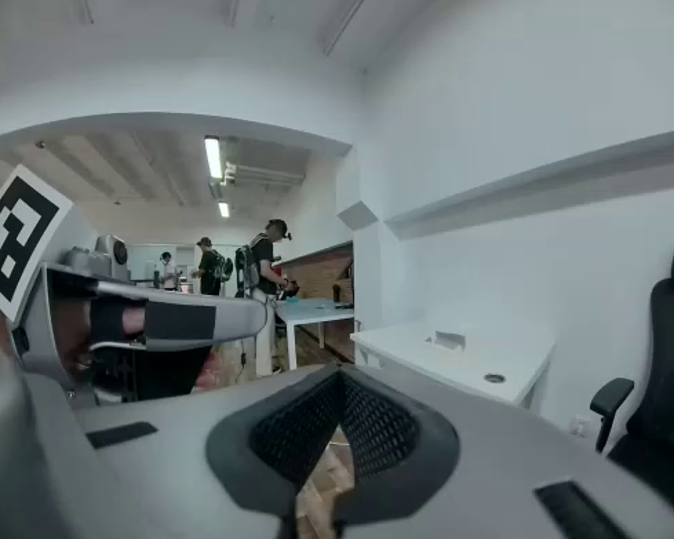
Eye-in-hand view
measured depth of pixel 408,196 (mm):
1252
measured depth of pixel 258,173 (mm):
3101
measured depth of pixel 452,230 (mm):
1142
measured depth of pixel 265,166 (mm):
3361
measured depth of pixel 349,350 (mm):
2291
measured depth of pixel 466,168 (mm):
870
